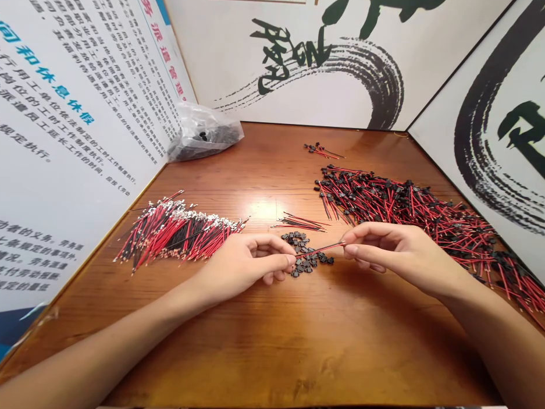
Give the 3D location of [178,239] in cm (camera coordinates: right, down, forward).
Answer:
(-13.5, 6.6, 27.1)

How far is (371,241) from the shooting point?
22.6cm

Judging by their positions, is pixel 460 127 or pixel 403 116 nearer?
pixel 460 127

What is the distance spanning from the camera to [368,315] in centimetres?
22.5

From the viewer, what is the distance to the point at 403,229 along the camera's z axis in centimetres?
18.7

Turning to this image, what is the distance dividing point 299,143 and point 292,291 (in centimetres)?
44.3

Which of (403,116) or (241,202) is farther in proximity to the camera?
(403,116)

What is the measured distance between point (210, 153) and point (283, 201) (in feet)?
0.77

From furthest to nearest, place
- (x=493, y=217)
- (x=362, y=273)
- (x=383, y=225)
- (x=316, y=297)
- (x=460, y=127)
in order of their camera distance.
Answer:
1. (x=460, y=127)
2. (x=493, y=217)
3. (x=362, y=273)
4. (x=316, y=297)
5. (x=383, y=225)

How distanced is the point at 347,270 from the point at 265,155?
36.1 centimetres

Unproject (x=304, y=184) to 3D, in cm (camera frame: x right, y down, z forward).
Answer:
(6.4, -5.4, 38.3)

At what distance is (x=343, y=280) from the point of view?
0.828 ft

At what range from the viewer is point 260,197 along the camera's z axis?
353mm

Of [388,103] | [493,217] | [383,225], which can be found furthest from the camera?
[388,103]

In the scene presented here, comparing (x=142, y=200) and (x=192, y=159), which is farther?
(x=192, y=159)

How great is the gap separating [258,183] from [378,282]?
0.29 metres

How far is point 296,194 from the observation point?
362 millimetres

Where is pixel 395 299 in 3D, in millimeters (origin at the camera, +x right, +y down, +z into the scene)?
(162, 165, 240)

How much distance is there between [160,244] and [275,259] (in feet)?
0.60

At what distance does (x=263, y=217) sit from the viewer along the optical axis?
0.32 metres

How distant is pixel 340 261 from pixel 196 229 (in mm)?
221

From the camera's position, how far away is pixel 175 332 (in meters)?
0.22

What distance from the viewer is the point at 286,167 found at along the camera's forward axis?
421mm
